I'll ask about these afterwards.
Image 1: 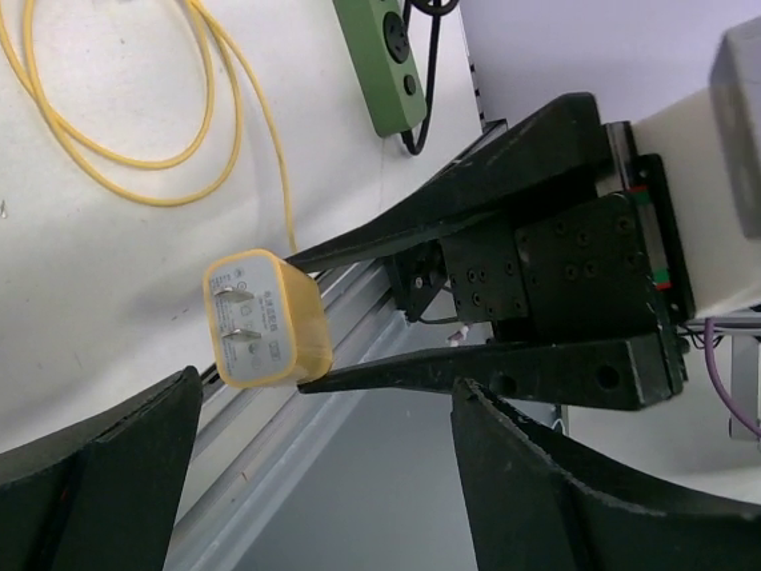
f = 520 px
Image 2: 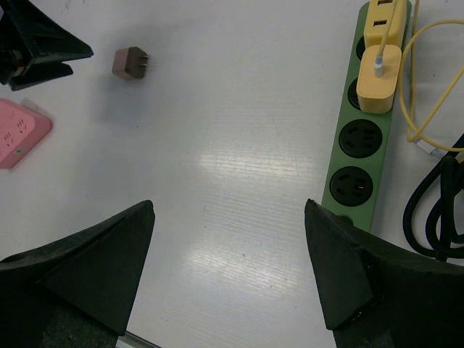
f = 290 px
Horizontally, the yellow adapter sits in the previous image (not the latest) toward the left.
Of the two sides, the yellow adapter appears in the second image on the right.
